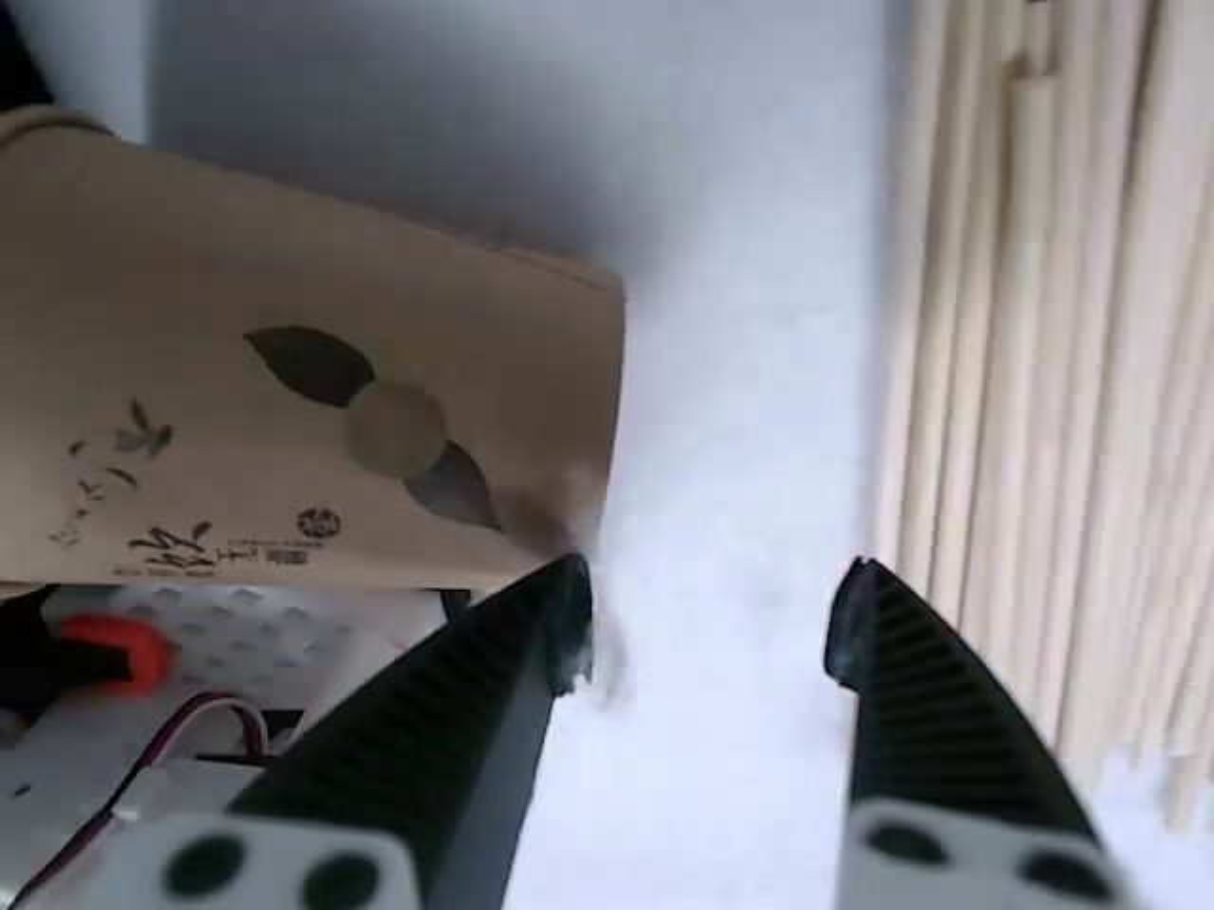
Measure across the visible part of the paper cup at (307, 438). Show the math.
Actual span ~ 5.7 cm
Opposite edges: (305, 583), (312, 193)
Span in the image = sqrt((312 - 305)**2 + (583 - 193)**2) = 390 px
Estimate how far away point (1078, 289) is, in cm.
14.8
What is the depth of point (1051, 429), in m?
0.159
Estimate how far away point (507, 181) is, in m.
0.149
